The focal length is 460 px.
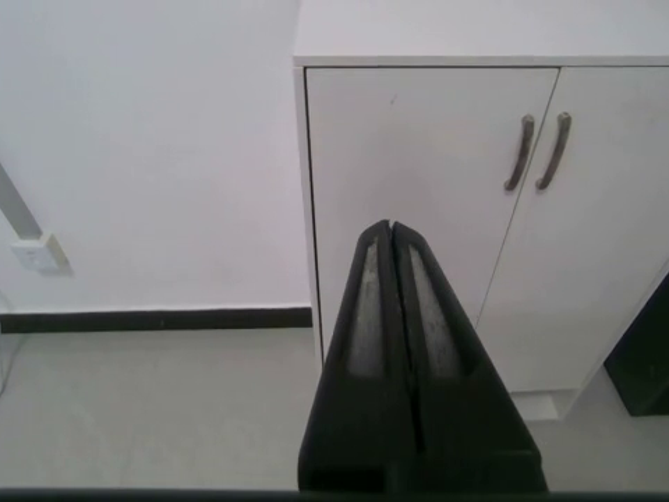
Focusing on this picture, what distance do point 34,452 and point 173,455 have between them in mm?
316

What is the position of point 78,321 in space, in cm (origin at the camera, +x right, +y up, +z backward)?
(-67.2, -18.5, -122.2)

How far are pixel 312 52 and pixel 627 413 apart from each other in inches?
44.90

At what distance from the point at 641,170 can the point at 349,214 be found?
0.381m

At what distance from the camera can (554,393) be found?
3.480 ft

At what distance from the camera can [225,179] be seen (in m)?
0.933

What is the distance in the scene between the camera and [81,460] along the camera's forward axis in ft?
3.364

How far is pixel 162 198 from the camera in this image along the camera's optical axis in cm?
96.8

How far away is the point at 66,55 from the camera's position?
77.0 cm

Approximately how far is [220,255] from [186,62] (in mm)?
446

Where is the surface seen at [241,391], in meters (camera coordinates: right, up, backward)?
(-0.228, -0.345, -1.130)

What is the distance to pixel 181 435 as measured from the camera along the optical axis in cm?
105.7

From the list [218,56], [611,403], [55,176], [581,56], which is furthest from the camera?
[611,403]

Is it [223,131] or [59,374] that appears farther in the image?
[59,374]

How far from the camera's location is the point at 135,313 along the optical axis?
1204 millimetres

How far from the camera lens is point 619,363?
1088mm

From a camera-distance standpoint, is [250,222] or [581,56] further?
[250,222]

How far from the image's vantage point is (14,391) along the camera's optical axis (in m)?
1.146

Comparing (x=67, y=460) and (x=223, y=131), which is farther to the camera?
(x=67, y=460)

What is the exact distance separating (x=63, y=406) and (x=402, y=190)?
3.340 feet

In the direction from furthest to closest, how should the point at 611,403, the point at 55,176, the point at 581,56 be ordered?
the point at 611,403 → the point at 55,176 → the point at 581,56

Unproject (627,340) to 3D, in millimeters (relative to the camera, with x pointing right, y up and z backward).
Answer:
(702, -215, -1056)

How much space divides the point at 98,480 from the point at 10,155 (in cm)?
67.7
